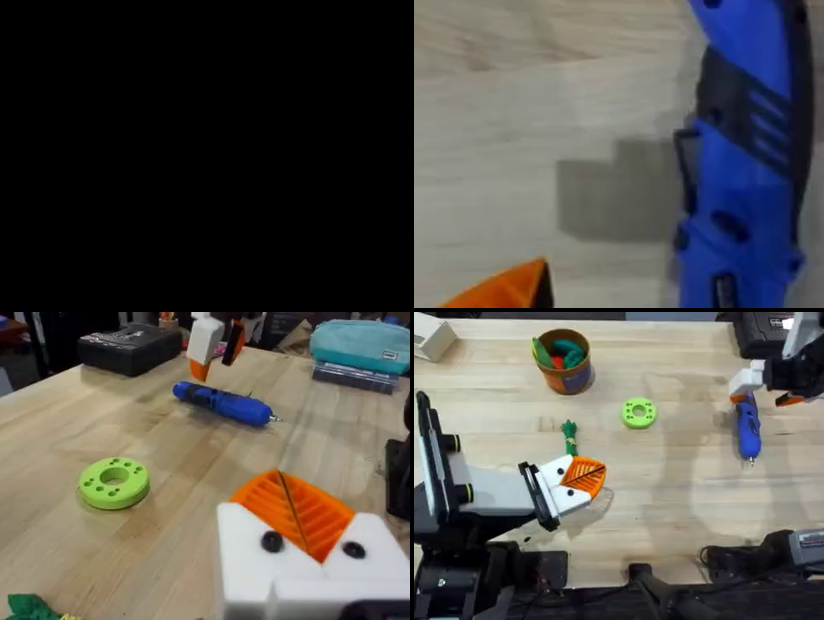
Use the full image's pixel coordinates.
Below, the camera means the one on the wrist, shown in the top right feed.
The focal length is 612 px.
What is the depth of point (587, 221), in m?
0.288
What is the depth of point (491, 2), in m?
0.256
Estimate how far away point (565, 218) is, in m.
0.288
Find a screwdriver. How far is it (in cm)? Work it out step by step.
Location: (739, 241)
Endpoints: (677, 228), (798, 234)
Span in the image = √((798 − 677)² + (234 − 228)²) = 121 px
Real span ≈ 5.0 cm
Distance = focal length × real span / span in the image = 612 × 5.0 / 121 = 25.3 cm
